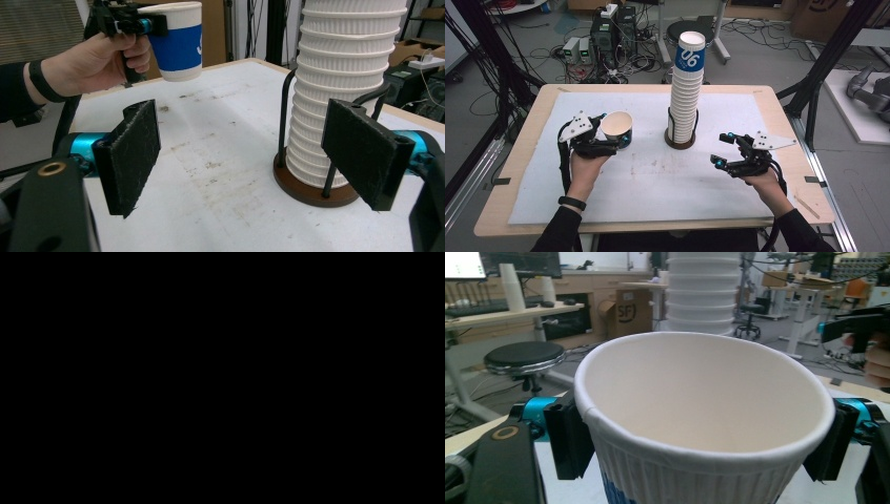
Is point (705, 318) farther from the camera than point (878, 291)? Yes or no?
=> No
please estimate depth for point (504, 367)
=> Looks like 0.91 m.
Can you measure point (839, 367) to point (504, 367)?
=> Looks like 2.89 m.
